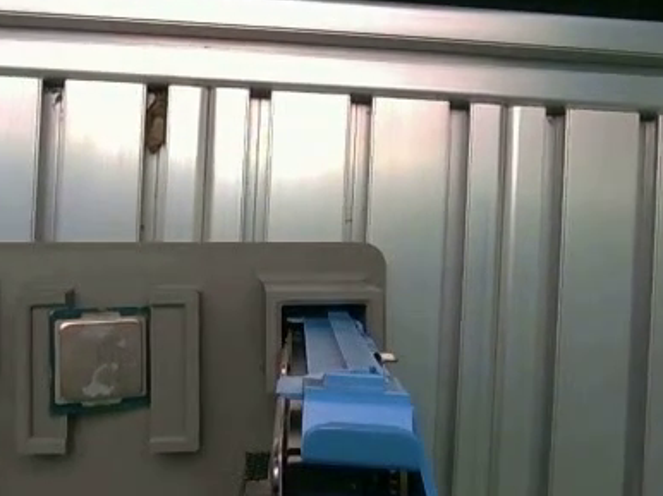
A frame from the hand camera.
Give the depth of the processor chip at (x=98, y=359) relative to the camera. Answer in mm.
Roughly 244 mm.

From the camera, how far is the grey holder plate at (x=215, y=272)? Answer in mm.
It's roughly 256 mm from the lens.

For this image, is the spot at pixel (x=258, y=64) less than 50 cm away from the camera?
yes

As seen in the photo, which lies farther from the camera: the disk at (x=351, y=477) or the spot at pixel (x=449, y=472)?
My answer is the spot at pixel (x=449, y=472).

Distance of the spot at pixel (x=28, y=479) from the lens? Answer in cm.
Roughly 25 cm.

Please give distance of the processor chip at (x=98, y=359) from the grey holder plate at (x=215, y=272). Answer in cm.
It's about 5 cm.

